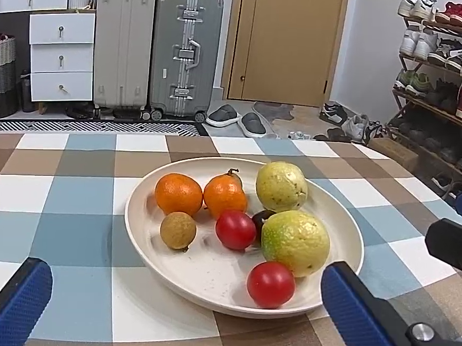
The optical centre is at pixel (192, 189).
Measured from the camera, what are the coordinates of the brown longan along x right, y down, z forward? Please use cm. Answer: [-0.6, 5.5, 27.9]
